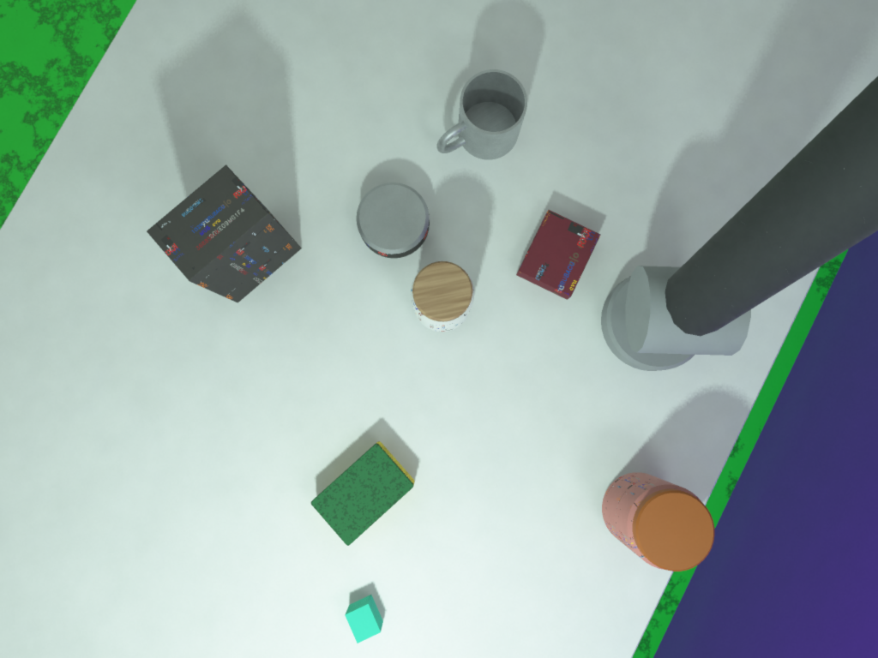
**Question:** How broad is the jar at (658, 521)?
**Answer:** 8.1 cm

**Question:** Would you say the box at (224, 237) is wider than 20 cm? (Y/N)
**Answer:** N

**Question:** In this image, is the sponge at (363, 493) narrower than 11 cm? (Y/N)
**Answer:** Y

